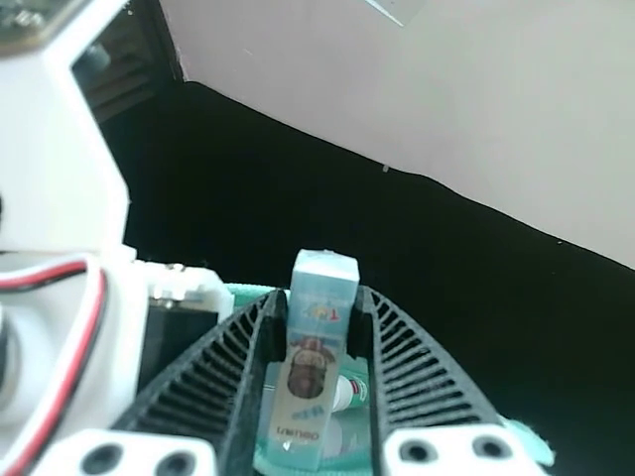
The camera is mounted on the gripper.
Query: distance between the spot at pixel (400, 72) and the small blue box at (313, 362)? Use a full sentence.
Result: The distance of the spot at pixel (400, 72) from the small blue box at (313, 362) is about 33.4 centimeters.
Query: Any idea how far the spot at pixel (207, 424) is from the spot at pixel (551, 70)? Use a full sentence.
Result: From the spot at pixel (207, 424) to the spot at pixel (551, 70) it is 33.2 centimeters.
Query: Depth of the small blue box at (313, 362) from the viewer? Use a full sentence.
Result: The picture puts the small blue box at (313, 362) at a depth of 13.1 centimeters.
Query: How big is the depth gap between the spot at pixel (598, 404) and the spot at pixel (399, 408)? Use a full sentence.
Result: Taking the spot at pixel (399, 408) as the reference, the spot at pixel (598, 404) is farther away by 20.5 centimeters.
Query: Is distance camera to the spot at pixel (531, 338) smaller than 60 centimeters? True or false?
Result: True
